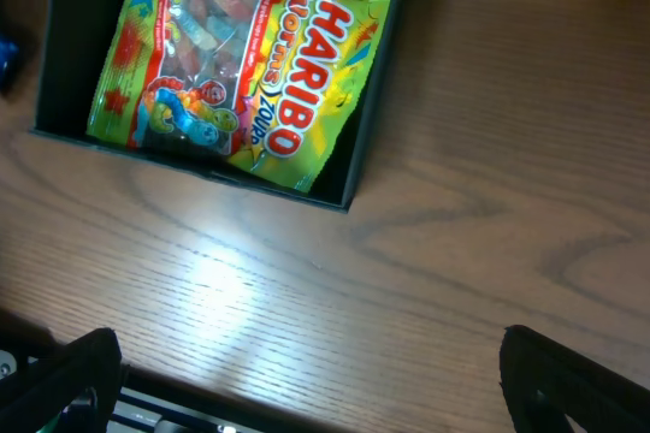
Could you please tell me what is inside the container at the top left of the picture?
A bag of Haribo gummy worms
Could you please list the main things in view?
Candy bag, black box, wooden surface, gripper fingers
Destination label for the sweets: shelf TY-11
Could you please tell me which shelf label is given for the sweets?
TY-11
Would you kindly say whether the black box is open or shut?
Open
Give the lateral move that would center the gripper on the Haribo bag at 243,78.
4.3 cm to the left
